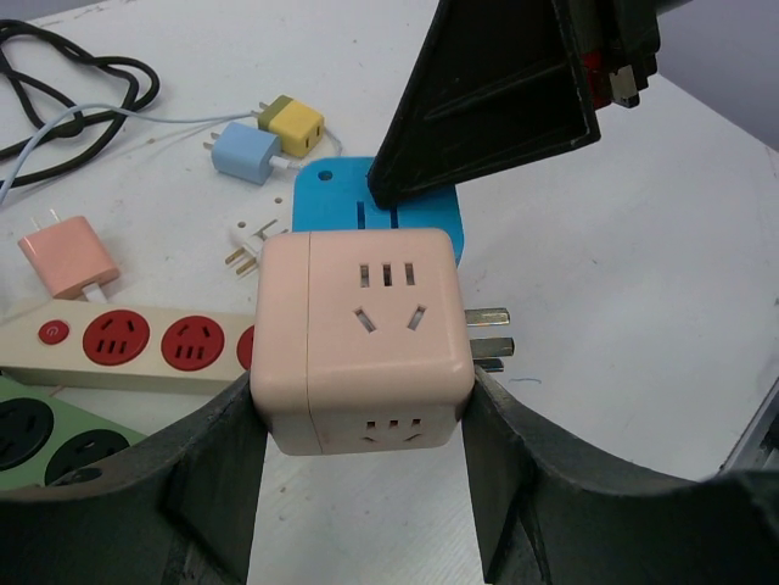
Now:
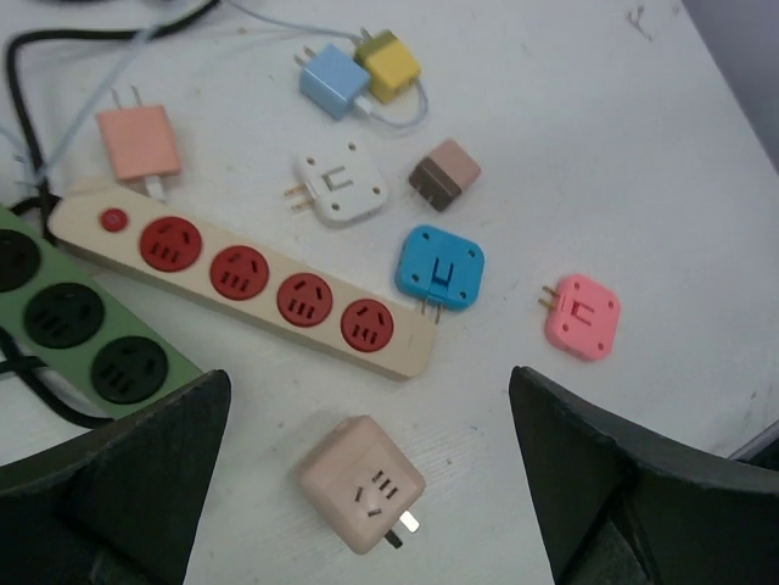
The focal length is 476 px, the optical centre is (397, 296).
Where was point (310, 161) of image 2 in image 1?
[242, 225]
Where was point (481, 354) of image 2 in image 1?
hidden
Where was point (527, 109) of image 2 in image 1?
hidden
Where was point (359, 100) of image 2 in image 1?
[273, 159]
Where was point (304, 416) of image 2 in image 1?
[305, 471]
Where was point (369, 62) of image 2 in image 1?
[272, 125]
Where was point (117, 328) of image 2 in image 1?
[69, 428]
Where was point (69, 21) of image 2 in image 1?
out of view
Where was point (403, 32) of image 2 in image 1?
[300, 96]
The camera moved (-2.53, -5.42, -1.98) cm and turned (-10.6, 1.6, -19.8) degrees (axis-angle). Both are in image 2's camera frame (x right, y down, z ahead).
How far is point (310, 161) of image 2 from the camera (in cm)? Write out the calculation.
In image 1: (242, 225)
Lens distortion: small
Corrected for the turn = (242, 225) rotated by (10.6, -1.6, 19.8) degrees = (269, 77)
Disparity in y = 77 − 161 = -84 px
Pixels from centre = 77 − 296 = -219 px
Depth = (focal length × move down − pixels from centre × move ahead) ÷ disparity = (476 × (-5.42) − (-219) × (-1.98)) ÷ (-84) = (-2579.92 − 433.62) ÷ (-84) = -3013.54 ÷ (-84) = 35.9 cm
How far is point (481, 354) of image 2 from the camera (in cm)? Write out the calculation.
In image 1: hidden, so can't triangulate
Depth ≈ 37.1 cm
